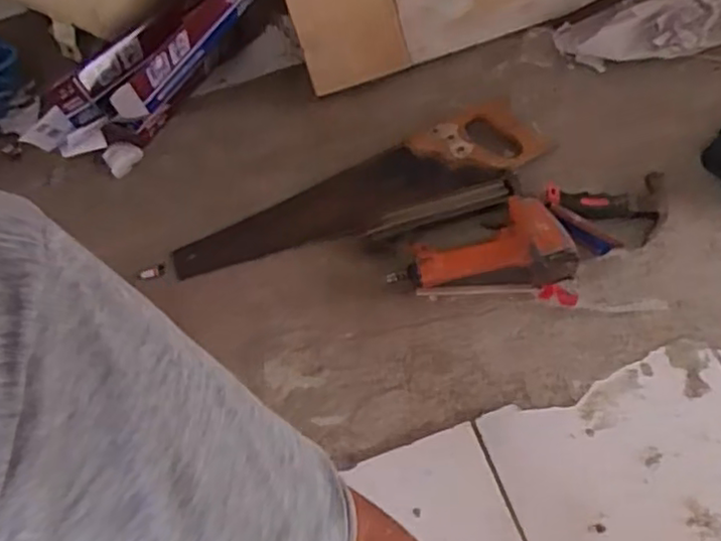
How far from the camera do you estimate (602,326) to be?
2.726ft

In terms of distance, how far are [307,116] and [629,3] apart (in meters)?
0.526

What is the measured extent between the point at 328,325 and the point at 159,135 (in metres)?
0.410

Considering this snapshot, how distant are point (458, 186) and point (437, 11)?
1.001 ft

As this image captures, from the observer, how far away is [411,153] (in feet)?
3.185

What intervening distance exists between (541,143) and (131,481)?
2.738 ft

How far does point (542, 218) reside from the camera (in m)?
0.857

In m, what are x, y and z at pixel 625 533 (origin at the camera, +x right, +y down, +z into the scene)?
(0.280, 0.277, 0.712)

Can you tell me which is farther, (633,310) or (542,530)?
(633,310)

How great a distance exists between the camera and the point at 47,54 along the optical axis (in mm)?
1169

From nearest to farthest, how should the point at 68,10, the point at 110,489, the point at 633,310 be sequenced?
the point at 110,489 < the point at 633,310 < the point at 68,10

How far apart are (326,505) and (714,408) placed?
25.06 inches

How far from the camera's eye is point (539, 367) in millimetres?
814

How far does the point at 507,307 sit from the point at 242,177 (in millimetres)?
428

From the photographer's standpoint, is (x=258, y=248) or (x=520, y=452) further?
(x=258, y=248)

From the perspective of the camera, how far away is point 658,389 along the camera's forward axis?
784 mm

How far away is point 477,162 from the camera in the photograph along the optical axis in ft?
3.120

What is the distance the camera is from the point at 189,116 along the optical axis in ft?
3.572

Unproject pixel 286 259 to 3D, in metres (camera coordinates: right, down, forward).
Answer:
(-0.098, -0.015, 0.919)

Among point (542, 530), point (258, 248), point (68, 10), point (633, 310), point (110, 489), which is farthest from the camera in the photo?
point (68, 10)

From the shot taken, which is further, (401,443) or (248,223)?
(248,223)

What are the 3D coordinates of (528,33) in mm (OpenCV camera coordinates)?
(267, -377, 1069)

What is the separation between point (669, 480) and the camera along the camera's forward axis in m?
0.733
